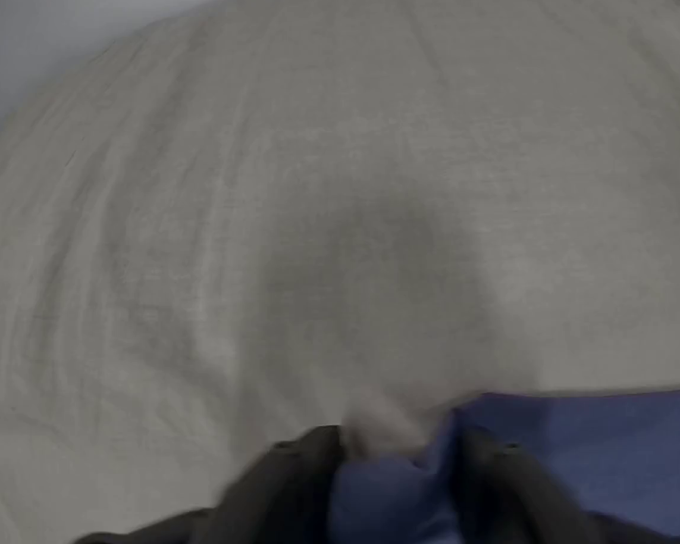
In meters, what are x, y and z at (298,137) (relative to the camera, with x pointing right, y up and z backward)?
(-0.025, 0.073, -0.176)

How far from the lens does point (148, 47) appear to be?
0.355 meters

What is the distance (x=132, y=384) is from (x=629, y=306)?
0.703 feet

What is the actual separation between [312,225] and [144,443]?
11.8 cm

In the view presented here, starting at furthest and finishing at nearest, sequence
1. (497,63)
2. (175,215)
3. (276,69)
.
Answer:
(276,69), (497,63), (175,215)

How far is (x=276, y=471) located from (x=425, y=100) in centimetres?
19.1

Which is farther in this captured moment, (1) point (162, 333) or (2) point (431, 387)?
(1) point (162, 333)

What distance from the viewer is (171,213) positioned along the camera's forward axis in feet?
0.551

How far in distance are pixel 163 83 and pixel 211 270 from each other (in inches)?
9.27

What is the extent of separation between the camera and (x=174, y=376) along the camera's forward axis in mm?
126

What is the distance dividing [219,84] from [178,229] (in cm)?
14.0

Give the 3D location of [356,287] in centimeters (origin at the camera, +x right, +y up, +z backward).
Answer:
(0.6, -0.6, -12.9)

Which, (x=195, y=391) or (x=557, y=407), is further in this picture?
(x=195, y=391)

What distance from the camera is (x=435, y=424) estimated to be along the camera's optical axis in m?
0.101

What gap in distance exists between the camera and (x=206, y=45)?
0.945 ft

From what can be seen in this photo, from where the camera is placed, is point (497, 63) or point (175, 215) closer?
point (175, 215)

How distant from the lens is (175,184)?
17.8 centimetres

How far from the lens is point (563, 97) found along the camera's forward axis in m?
0.162

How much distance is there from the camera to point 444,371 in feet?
0.356

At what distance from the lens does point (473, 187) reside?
14.1 cm

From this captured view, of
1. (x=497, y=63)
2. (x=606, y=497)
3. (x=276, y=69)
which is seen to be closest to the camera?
(x=606, y=497)

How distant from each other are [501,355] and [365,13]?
317 millimetres

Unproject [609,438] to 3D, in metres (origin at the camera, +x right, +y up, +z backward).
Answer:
(0.095, -0.061, -0.084)
